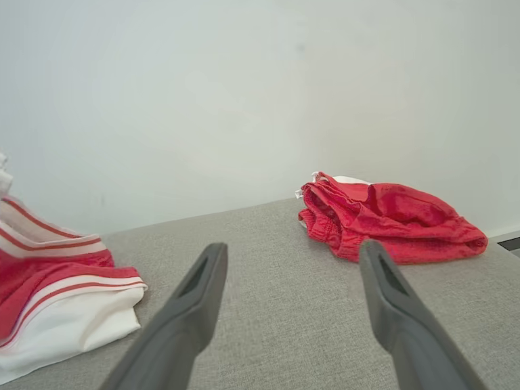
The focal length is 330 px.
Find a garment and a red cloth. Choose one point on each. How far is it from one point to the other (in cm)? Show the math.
Garment: at (2, 290), depth: about 23.6 cm
Red cloth: at (387, 212), depth: about 31.8 cm
Gap in the image plane: about 30.6 cm
Depth gap = 31.8 - 23.6 = 8.2 cm
Total distance = sqrt(gap in the image plane^2 + depth gap^2) = sqrt(30.6^2 + 8.2^2) = 31.7 cm
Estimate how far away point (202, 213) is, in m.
0.616
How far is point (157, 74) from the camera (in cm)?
51.0
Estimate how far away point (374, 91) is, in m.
0.609
